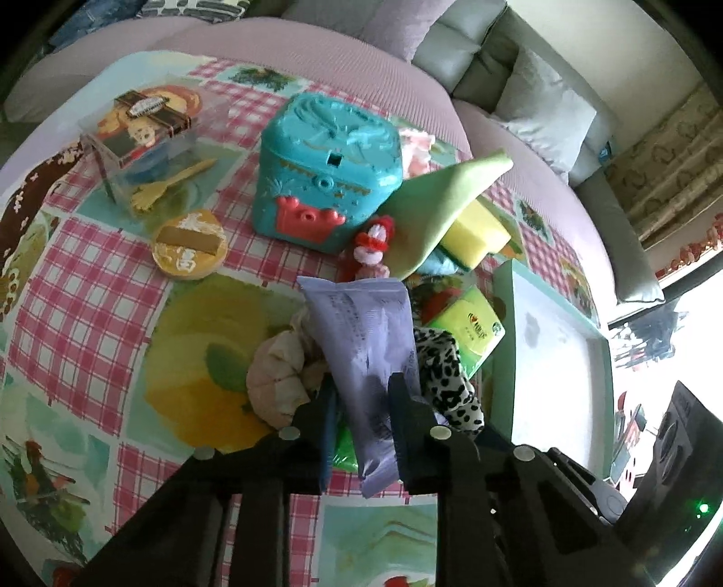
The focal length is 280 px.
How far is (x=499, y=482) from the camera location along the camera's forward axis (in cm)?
6.3

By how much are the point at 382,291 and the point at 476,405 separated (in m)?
0.08

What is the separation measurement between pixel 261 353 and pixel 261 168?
102 mm

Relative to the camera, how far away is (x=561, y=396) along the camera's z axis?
262 mm

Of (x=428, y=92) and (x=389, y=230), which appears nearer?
(x=389, y=230)

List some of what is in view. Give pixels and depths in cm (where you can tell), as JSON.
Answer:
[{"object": "toy chest", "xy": [328, 167], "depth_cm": 12.3}, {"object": "tablecloth", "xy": [91, 289]}, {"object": "lilac wipes packet", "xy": [366, 343], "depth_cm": 12.0}]

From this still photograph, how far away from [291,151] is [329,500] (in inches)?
7.56

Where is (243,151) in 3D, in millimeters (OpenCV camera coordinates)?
(-106, -145, 206)

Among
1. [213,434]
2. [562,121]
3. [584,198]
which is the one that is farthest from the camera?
[584,198]

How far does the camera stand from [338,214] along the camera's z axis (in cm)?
15.6

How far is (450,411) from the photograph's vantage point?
13.7cm

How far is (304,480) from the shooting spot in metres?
0.06

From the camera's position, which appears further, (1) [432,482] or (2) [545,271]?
(2) [545,271]

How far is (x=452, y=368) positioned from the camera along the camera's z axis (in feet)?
0.46

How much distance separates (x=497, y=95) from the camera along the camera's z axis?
659 millimetres

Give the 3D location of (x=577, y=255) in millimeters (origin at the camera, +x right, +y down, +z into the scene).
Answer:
(499, -127, 485)

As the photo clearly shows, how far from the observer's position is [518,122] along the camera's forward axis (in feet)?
2.04

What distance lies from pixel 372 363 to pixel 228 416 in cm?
8.8
